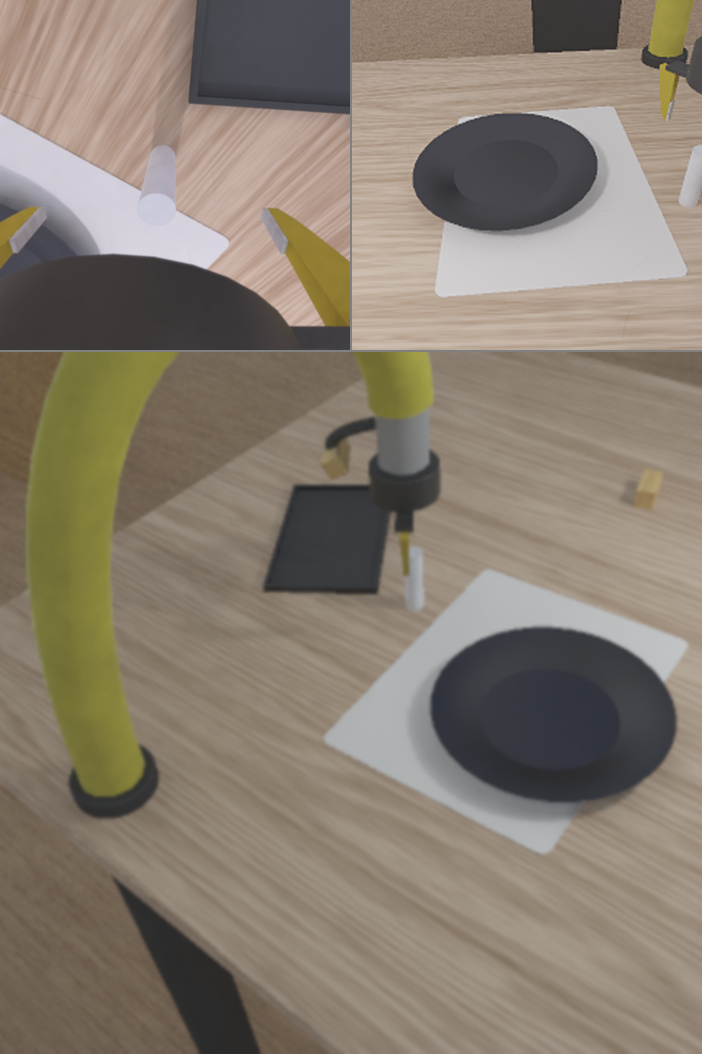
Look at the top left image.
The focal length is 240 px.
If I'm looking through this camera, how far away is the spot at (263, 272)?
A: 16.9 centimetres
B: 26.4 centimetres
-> B
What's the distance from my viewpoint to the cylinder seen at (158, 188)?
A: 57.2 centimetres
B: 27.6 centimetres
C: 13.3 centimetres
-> C
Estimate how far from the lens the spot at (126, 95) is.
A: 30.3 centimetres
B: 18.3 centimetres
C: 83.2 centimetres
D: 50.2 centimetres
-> B
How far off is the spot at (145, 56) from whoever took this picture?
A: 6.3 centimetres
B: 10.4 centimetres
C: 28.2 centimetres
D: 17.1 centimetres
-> D
